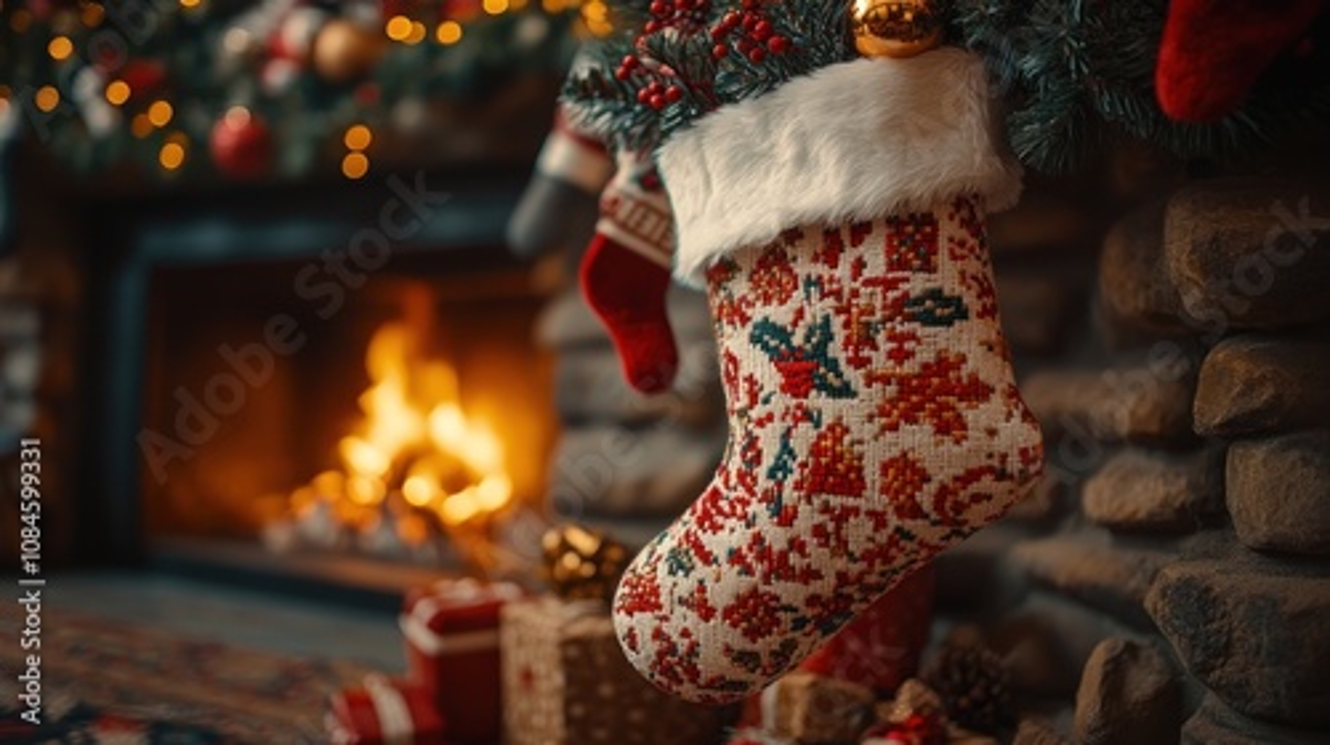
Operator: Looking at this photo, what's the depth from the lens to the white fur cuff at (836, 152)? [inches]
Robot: 46.8 in.
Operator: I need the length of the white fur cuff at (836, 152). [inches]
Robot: 8.9 in.
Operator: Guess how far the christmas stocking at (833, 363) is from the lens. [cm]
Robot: 119.8 cm.
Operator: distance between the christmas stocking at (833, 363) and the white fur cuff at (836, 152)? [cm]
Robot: 14.4 cm.
